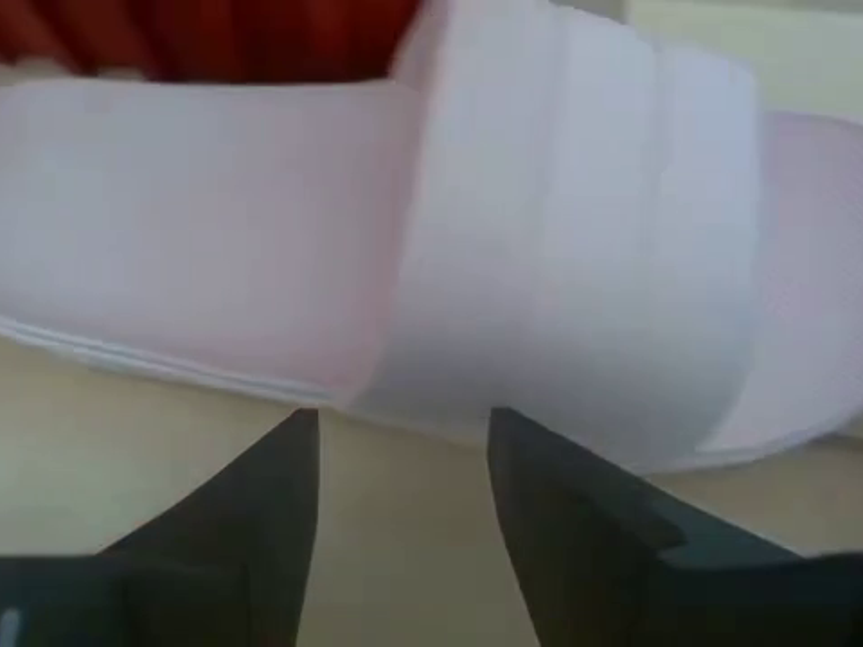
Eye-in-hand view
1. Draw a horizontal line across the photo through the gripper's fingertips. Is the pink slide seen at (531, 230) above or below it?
Above
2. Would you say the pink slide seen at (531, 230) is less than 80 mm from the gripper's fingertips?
Yep
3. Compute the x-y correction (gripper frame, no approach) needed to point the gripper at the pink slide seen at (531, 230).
22 mm right and 34 mm up
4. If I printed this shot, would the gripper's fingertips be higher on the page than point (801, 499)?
Yep
